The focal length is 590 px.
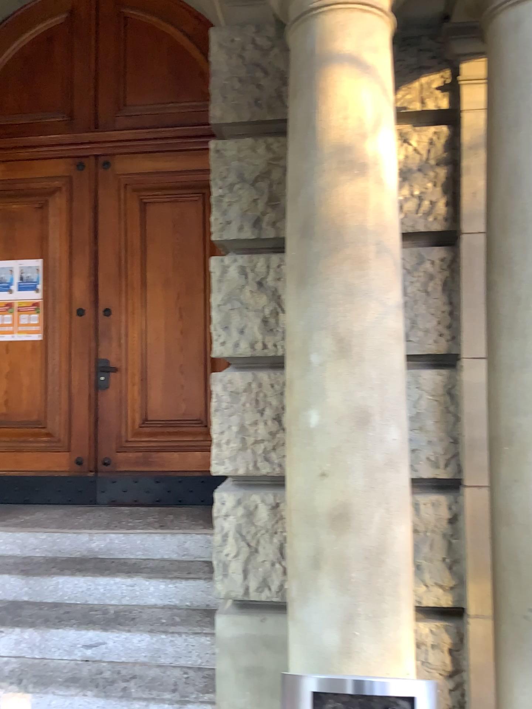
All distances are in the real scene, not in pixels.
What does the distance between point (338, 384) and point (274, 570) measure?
107 cm

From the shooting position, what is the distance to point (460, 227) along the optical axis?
7.95ft

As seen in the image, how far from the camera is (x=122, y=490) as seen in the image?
13.8ft

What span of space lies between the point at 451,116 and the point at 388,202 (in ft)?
2.63

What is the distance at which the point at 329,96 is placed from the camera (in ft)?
6.18

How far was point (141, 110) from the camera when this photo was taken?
4.38 m

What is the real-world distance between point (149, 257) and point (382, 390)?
113 inches

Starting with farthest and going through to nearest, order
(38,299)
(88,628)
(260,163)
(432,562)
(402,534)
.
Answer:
(38,299) > (88,628) > (260,163) > (432,562) > (402,534)

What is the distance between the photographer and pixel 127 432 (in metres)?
4.28

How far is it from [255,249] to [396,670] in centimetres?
167

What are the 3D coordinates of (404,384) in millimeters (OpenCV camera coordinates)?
(577, 158, 2428)

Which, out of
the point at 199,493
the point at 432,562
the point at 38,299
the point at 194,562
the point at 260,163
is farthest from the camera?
the point at 38,299

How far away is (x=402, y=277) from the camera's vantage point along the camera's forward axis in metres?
2.46

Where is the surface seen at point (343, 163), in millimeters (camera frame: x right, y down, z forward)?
(251, -585, 1873)

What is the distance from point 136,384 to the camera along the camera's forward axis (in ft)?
14.1

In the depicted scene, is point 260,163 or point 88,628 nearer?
point 260,163

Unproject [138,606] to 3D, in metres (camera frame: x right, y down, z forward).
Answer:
(-0.67, 1.38, 3.12)

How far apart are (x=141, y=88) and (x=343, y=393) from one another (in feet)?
11.5

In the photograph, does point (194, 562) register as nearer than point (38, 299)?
Yes

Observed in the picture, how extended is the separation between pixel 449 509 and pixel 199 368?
2.26m

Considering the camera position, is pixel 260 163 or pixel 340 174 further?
pixel 260 163

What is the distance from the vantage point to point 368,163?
1894mm

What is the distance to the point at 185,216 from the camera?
14.1 feet
